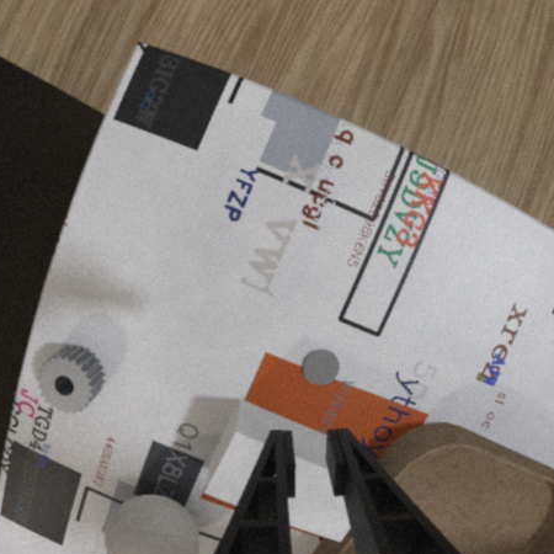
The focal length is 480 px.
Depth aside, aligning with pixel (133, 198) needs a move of 82 mm left and 67 mm up.
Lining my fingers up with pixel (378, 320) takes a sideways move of 50 mm right.
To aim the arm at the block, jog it 11 mm right and 67 mm down.
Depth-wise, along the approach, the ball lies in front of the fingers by 94 mm.
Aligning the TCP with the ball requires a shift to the left.
